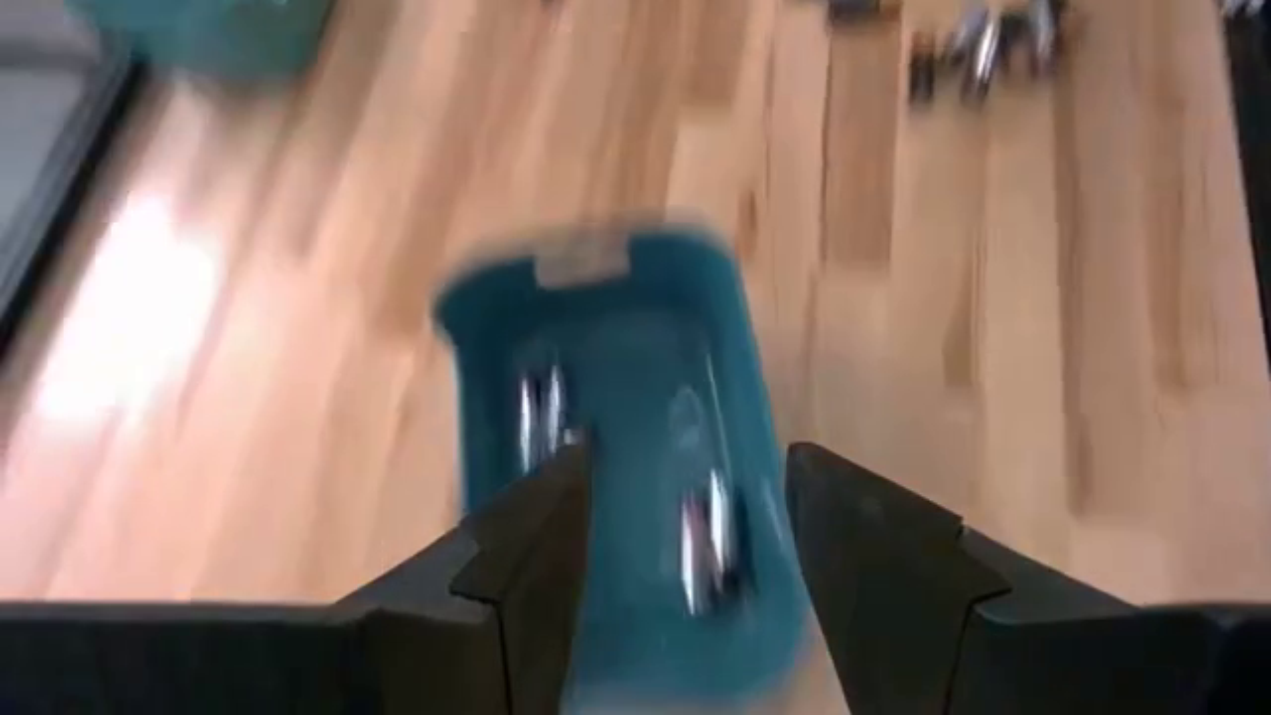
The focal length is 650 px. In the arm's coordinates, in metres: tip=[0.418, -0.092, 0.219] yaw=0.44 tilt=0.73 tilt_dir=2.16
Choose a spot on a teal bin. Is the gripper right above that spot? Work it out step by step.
Teal bin: at (620, 437)
Going straight down, the gripper lands at: (721, 565)
Gap right in the picture ≈ -0.050 m
Gap up in the picture ≈ 0.065 m
Picture right, in the arm's axes = (cos(yaw), sin(yaw)) = (cos(0.44), sin(0.44)) = (0.905, 0.426)
Picture up, in the arm's axes = (-sin(yaw), cos(yaw)) = (-0.426, 0.905)
Move = gap right × picture right + gap up × picture up = -0.050 × (0.905, 0.426) + 0.065 × (-0.426, 0.905) = (-0.073, 0.038) m
Target = tip + move = (0.418, -0.092) + (-0.073, 0.038) = (0.345, -0.054) m
Distance to move = √((-0.073)² + 0.038²) = 0.082 m
Lined up (within 0.02 m)? 0.082 ≥ 0.02, so no
